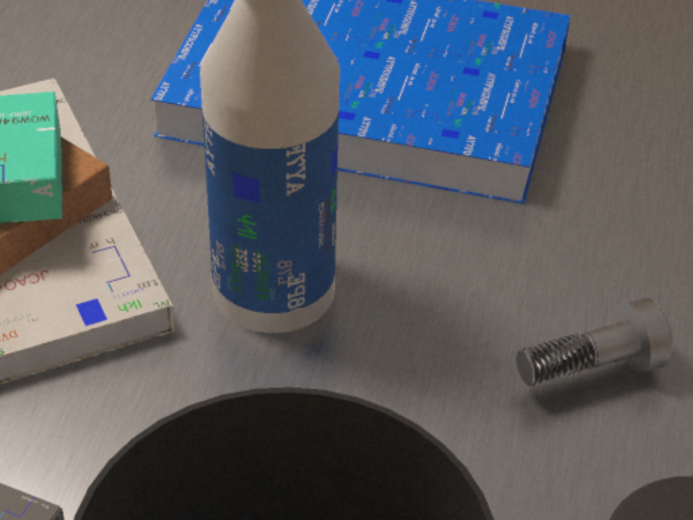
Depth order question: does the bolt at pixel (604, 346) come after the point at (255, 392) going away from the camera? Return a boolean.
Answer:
True
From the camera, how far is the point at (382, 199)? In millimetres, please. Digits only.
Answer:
876
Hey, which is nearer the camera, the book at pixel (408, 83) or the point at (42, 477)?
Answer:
point at (42, 477)
